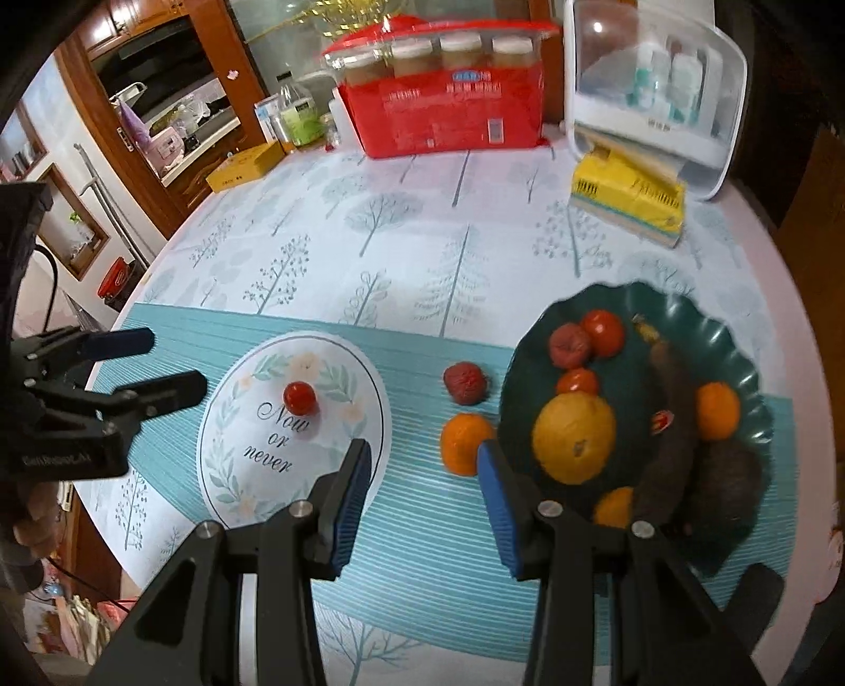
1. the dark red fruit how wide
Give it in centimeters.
2.9
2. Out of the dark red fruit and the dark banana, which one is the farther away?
dark red fruit
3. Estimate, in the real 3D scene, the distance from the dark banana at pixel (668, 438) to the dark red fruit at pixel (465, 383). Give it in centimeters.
13.8
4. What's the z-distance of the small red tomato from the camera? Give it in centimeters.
23.5
